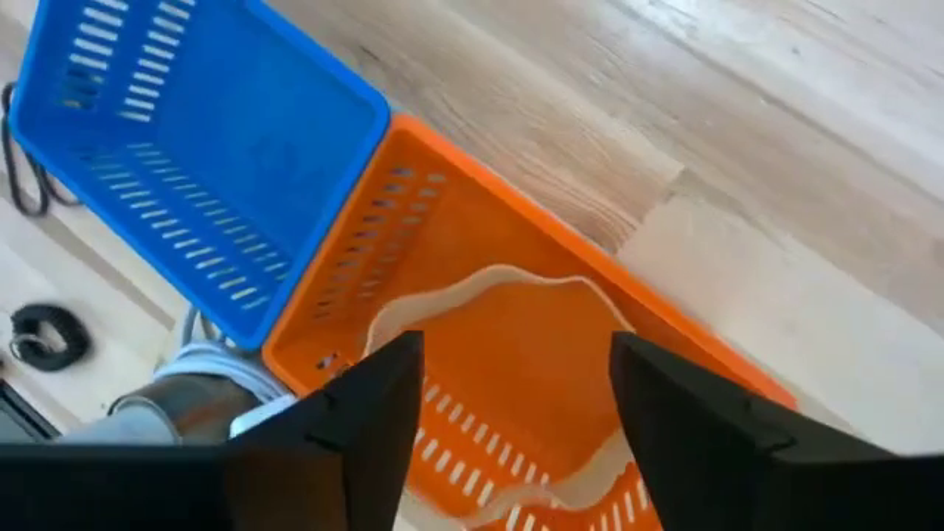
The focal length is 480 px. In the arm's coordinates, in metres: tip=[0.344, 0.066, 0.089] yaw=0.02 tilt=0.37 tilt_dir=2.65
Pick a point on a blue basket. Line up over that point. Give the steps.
Blue basket: at (193, 148)
Spot straight below the gripper: (574, 274)
Offset right in the picture ≈ -0.194 m
Offset up in the picture ≈ 0.055 m
Picture right, in the arm's axes = (cos(yaw), sin(yaw)) = (cos(0.02), sin(0.02)) = (1.000, 0.020)
Picture up, in the arm's axes = (-sin(yaw), cos(yaw)) = (-0.020, 1.000)
Move = offset right · picture right + offset up · picture up = -0.194 · (1.000, 0.020) + 0.055 · (-0.020, 1.000) = (-0.195, 0.051) m
Goal = tip + move = (0.344, 0.066) + (-0.195, 0.051) = (0.149, 0.117) m
Length of the move = √((-0.195)² + 0.051²) = 0.202 m
Lined up to begin with (within 0.02 m)? 0.202 ≥ 0.02, so no
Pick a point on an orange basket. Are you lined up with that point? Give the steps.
Orange basket: at (487, 370)
Spot straight below the gripper: (574, 274)
Offset right in the picture ≈ -0.038 m
Offset up in the picture ≈ -0.048 m
Picture right, in the arm's axes = (cos(yaw), sin(yaw)) = (cos(0.02), sin(0.02)) = (1.000, 0.020)
Picture up, in the arm's axes = (-sin(yaw), cos(yaw)) = (-0.020, 1.000)
Move = offset right · picture right + offset up · picture up = -0.038 · (1.000, 0.020) + (-0.048) · (-0.020, 1.000) = (-0.037, -0.049) m
Goal = tip + move = (0.344, 0.066) + (-0.037, -0.049) = (0.307, 0.017) m
Length of the move = √((-0.037)² + (-0.049)²) = 0.061 m
Lined up (within 0.02 m)? 0.061 ≥ 0.02, so no
